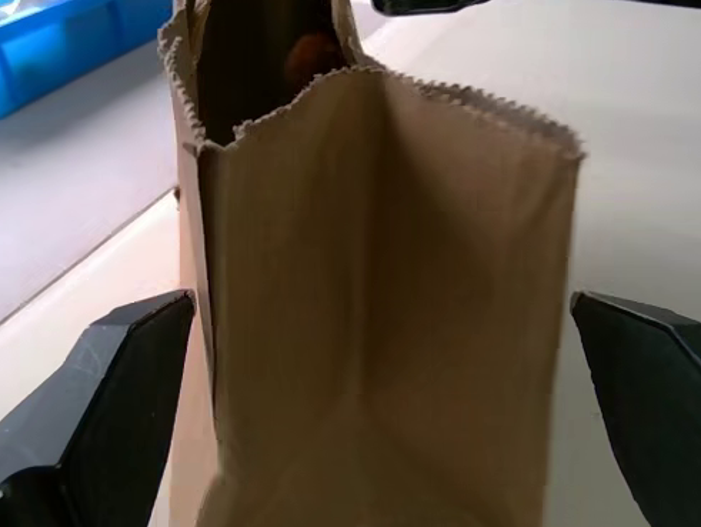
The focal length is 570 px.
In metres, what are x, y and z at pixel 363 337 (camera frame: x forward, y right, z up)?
(0.136, 0.003, -0.018)

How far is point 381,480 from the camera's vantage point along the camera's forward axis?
13.0cm

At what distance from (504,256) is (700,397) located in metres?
0.041

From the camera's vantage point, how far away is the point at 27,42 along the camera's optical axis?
0.380 meters

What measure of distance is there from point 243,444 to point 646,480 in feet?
0.233

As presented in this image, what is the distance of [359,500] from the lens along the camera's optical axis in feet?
0.418

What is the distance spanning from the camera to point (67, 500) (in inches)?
2.31

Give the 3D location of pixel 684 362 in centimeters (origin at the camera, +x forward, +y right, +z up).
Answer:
(7.3, 4.3, -1.3)

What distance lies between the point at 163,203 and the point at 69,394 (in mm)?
248

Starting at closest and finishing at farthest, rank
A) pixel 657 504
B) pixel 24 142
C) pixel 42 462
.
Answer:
1. pixel 42 462
2. pixel 657 504
3. pixel 24 142

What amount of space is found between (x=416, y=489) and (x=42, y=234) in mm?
234

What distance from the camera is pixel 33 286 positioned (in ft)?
0.816

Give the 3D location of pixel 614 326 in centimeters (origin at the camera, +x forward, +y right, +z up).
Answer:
(9.1, 4.2, -1.0)

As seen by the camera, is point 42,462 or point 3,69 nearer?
point 42,462

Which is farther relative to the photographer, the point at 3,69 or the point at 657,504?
the point at 3,69

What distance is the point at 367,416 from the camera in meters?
0.136

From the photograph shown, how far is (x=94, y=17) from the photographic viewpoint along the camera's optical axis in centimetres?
42.6

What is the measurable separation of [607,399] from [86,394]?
7.8 centimetres

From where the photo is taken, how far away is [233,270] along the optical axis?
0.094 m

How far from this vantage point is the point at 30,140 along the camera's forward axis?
361 millimetres

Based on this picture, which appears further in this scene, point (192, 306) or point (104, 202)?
point (104, 202)

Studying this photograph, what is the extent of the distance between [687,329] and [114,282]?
231 mm

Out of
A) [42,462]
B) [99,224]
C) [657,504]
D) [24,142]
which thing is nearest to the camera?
[42,462]
